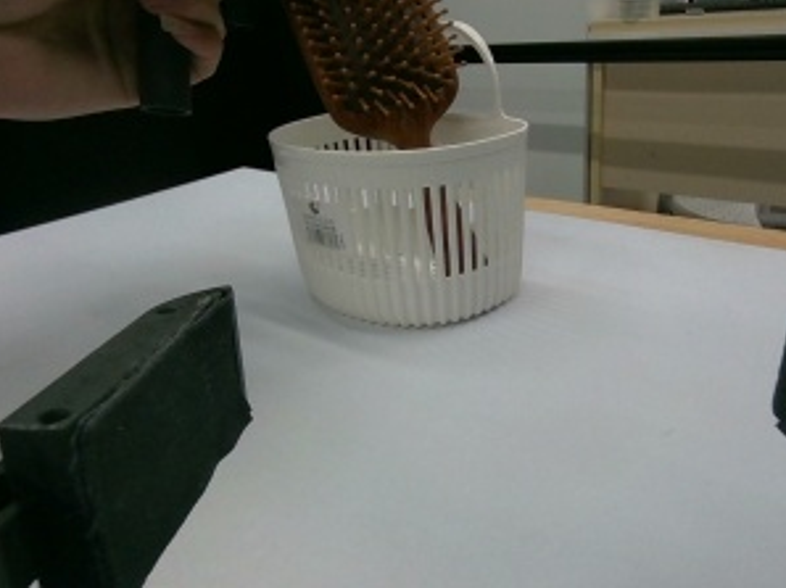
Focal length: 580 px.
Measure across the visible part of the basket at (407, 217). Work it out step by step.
Real span: about 14.4 cm
Edge pixels: (300, 255), (525, 139)
Span in the image = sqrt((525 - 300)^2 + (255 - 139)^2) = 253 px
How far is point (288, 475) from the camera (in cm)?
22.2
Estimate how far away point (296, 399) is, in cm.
26.7
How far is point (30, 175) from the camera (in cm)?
84.7
